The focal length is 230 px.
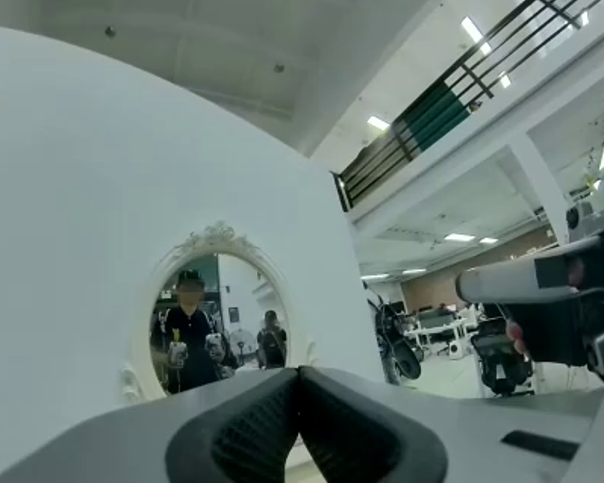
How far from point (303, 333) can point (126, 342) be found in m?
0.60

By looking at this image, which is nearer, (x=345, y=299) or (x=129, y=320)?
(x=129, y=320)

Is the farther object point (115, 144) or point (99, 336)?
point (115, 144)

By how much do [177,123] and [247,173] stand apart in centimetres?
45.1

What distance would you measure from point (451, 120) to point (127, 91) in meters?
2.87

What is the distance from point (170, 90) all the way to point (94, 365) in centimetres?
140.5

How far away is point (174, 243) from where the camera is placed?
0.76 m

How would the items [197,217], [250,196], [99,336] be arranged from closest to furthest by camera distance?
[99,336], [197,217], [250,196]

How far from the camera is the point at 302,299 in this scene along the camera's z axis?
933 mm

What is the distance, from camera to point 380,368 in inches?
39.00

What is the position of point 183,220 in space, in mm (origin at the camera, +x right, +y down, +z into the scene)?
(-450, -85, 812)

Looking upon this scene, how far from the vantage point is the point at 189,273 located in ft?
2.48

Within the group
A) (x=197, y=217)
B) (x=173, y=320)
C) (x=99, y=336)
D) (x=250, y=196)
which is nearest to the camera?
(x=99, y=336)

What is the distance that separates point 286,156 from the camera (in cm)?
135.3

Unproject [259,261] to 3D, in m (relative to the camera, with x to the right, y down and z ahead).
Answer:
(-0.165, 0.076, 0.874)

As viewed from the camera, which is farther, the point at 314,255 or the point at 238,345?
the point at 314,255

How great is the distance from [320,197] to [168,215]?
0.84 metres

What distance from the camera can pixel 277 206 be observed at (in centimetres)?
111.0

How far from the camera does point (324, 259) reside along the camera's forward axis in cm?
112.0

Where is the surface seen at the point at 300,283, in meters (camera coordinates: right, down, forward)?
(-0.006, 0.182, 0.967)

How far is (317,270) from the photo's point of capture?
1.06 m

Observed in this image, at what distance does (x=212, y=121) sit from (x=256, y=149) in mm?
291

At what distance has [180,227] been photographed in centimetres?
79.1
